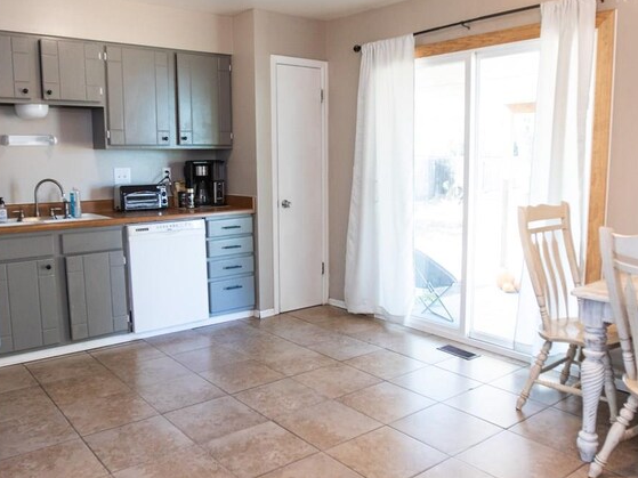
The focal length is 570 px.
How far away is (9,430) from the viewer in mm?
2933

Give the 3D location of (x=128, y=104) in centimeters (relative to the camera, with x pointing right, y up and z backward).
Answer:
(-148, 104, -443)

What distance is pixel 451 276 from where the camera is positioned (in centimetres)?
441

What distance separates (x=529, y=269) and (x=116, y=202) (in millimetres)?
3277

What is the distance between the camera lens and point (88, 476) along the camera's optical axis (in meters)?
2.50

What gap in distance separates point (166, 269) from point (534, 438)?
9.40 feet

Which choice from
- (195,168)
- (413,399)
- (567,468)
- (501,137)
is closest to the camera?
(567,468)

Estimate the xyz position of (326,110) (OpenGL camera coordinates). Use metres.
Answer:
(0.07, 1.16, -5.14)

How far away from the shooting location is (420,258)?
15.1 ft

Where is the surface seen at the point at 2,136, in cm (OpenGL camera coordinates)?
(-228, 74, -414)

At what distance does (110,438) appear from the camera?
2837 millimetres

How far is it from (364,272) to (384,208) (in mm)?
594

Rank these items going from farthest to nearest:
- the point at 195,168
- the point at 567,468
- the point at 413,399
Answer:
the point at 195,168 > the point at 413,399 > the point at 567,468

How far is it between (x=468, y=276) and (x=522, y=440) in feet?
5.22

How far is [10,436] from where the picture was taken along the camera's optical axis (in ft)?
9.42

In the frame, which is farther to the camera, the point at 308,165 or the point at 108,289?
the point at 308,165

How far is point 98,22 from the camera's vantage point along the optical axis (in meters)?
4.28

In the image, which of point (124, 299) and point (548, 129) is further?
point (124, 299)

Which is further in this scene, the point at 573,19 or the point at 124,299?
the point at 124,299

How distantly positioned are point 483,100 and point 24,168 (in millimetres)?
3387

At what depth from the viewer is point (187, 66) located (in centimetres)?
471

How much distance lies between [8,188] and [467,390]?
351cm

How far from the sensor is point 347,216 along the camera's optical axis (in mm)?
5097
